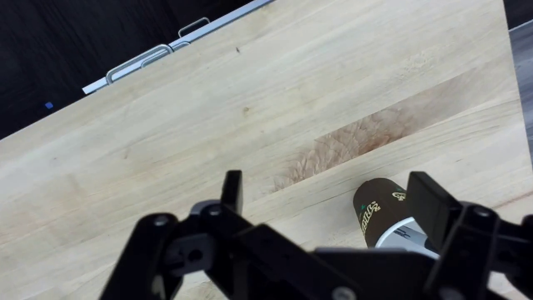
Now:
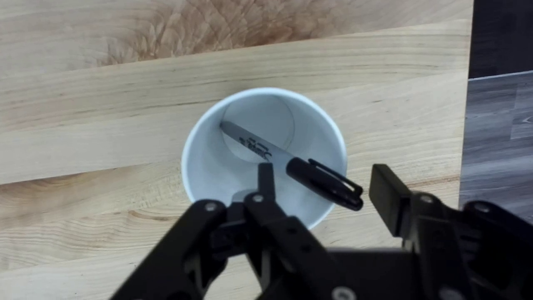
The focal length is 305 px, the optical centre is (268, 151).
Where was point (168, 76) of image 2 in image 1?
[313, 187]
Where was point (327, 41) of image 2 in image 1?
[414, 135]
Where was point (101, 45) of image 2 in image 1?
[270, 182]
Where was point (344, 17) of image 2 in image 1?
[423, 117]
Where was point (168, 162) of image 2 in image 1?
[322, 236]
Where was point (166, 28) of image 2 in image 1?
[307, 160]
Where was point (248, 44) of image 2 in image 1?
[361, 153]
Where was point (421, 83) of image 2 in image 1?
[489, 140]
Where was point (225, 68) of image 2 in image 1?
[349, 171]
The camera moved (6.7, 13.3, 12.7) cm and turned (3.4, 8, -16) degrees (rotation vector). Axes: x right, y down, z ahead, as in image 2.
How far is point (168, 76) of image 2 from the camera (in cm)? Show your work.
Same point in image 1: (313, 187)
Lens distortion: small
Corrected for the turn = (313, 187) rotated by (-3.4, -8, 16) degrees = (257, 210)
Shift in y = 210 - 76 = 134 px
Pixels from centre = 210 - 151 = 59 px
Depth = (focal length × move down - pixels from centre × move ahead) / shift = (305 × 13.3 - 59 × 12.7) / 134 = (4056.5 - 749.3) / 134 = 3307.2 / 134 = 24.7 cm
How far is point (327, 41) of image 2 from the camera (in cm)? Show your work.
Same point in image 1: (414, 135)
Lens distortion: small
Corrected for the turn = (414, 135) rotated by (-3.4, -8, 16) degrees = (362, 186)
Shift in y = 186 - 41 = 145 px
Pixels from centre = 186 - 151 = 35 px
Depth = (focal length × move down - pixels from centre × move ahead) / shift = (305 × 13.3 - 35 × 12.7) / 145 = (4056.5 - 444.5) / 145 = 3612 / 145 = 24.9 cm
